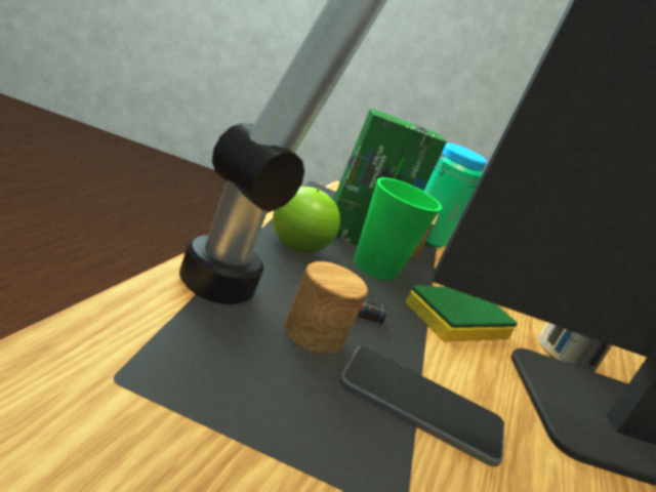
Question: Tell me how far into the scene the cup located at [394, 228] sits, measured from the camera. Measure in cm. Answer in a sentence.
Answer: Seen from the camera, the cup located at [394, 228] lies at a depth of 71.0 centimeters.

Question: Along the viewing direction, how far away is the phone located at [425, 405]? Measure in cm. Answer in a sentence.
Answer: The depth of the phone located at [425, 405] is 52.6 centimeters.

Question: Tell me the distance from the camera to the jar located at [452, 190]. Measure in cm. Answer in a sentence.
Answer: In camera coordinates, the jar located at [452, 190] has a depth of 87.8 centimeters.

